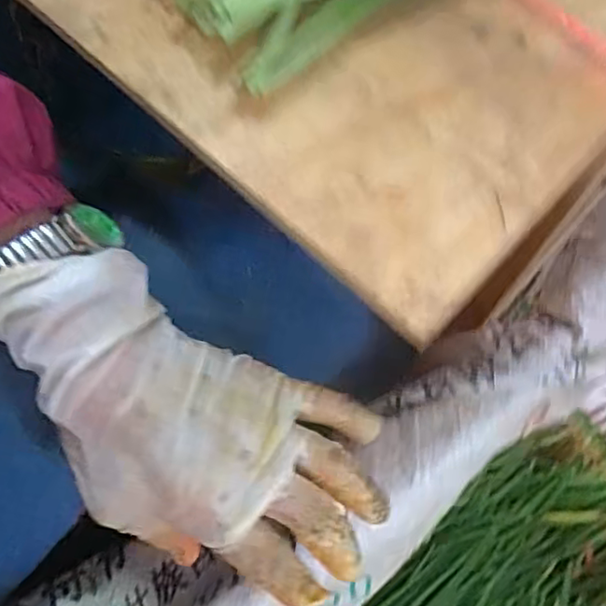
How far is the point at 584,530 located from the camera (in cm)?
53.2

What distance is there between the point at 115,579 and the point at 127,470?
16.5 cm

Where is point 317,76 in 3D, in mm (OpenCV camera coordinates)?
(6, -98, 246)

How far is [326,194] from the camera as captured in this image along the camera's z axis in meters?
0.221

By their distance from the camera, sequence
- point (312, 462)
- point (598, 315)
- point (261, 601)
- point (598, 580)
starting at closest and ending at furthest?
1. point (312, 462)
2. point (261, 601)
3. point (598, 315)
4. point (598, 580)

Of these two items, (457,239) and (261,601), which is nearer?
(457,239)

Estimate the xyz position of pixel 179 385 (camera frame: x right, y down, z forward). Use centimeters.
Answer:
(-4.7, 3.0, 24.8)

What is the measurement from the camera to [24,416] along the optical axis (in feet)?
1.007

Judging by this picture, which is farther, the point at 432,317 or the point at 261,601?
the point at 261,601

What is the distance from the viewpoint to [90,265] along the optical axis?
24.3 cm

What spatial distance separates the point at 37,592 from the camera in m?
0.382

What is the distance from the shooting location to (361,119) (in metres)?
0.235

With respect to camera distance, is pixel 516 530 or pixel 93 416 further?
pixel 516 530

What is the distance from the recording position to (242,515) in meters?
0.244

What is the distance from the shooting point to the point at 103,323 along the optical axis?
0.239 m

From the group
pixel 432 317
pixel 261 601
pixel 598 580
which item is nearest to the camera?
pixel 432 317

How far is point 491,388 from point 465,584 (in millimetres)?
276

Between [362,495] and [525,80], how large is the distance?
0.638 feet

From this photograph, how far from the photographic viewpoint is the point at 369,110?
23.7cm

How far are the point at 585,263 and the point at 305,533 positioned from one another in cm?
24.6

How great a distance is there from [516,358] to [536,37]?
0.177 meters

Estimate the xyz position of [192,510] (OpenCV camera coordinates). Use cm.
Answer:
(-3.9, 7.4, 23.8)

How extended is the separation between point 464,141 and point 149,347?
0.151 meters
